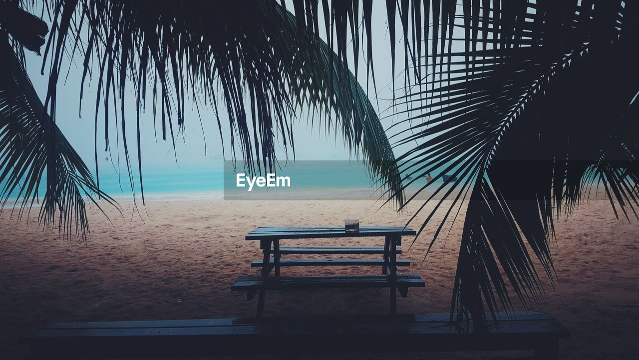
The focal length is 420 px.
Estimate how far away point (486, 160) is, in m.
1.981
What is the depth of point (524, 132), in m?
2.004
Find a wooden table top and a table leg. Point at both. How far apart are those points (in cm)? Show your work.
Wooden table top: at (325, 232), depth ≈ 396.2 cm
Table leg: at (393, 274), depth ≈ 389.7 cm
Gap across the image ≈ 73.8 cm
Depth gap = 396.2 - 389.7 = 6.5 cm
Distance = sqrt(gap across the image^2 + depth gap^2) = sqrt(73.8^2 + 6.5^2) = 74.1 cm
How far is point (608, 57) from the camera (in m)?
1.883
